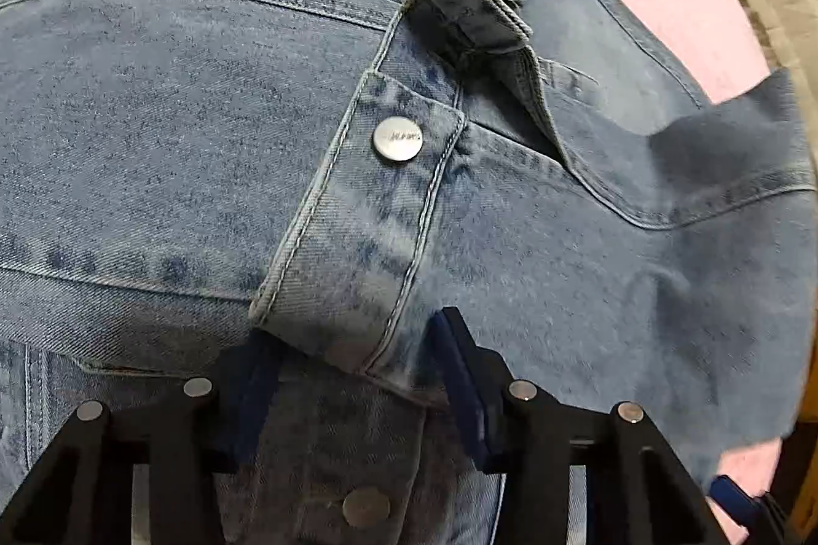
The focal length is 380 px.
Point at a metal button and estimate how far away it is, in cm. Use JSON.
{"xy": [396, 136], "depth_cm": 13.5}
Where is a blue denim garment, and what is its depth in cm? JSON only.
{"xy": [140, 167], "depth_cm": 11.6}
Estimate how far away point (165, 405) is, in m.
0.070
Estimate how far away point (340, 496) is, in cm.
10.9
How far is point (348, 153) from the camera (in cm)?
13.2
